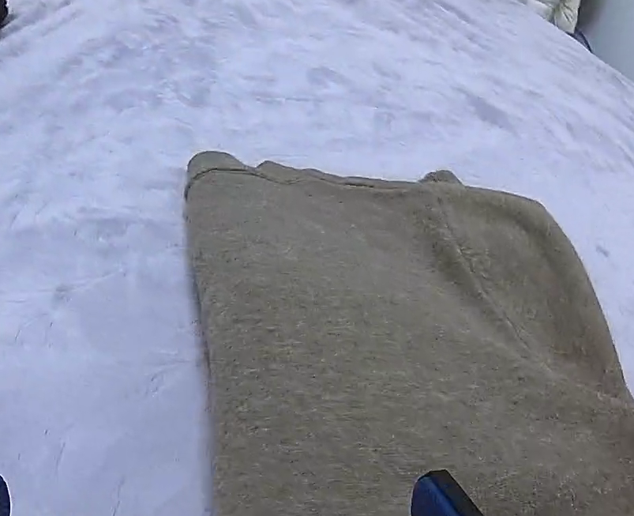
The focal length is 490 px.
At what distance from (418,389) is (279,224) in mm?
113

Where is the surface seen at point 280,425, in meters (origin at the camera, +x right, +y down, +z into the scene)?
(-0.012, 0.062, 0.174)

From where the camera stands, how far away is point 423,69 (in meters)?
0.497

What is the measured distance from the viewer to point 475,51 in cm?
59.5

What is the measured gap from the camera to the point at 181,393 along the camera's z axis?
201 mm

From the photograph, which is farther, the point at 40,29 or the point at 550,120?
the point at 40,29

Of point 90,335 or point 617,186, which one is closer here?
point 90,335

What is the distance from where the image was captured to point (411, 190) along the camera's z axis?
0.953 ft

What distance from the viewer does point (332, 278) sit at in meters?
0.225

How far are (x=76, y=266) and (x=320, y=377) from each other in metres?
0.150

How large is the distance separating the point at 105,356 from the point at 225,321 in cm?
6.1

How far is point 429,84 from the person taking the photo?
46.6cm

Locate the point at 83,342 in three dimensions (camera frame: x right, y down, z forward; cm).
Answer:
(-11.1, 3.9, 21.1)

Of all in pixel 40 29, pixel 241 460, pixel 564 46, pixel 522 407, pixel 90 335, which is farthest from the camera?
pixel 564 46

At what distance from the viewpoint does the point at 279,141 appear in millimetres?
357

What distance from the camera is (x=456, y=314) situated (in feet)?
0.726

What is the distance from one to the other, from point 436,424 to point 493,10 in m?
0.935

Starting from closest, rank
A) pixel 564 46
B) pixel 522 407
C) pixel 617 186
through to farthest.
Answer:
1. pixel 522 407
2. pixel 617 186
3. pixel 564 46

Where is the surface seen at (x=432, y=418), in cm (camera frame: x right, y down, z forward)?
(4.7, 6.0, 18.0)

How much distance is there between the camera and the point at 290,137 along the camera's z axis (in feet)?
1.194

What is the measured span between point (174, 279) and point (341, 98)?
25.3cm

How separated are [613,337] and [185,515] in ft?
0.882

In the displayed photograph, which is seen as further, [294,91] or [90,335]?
[294,91]
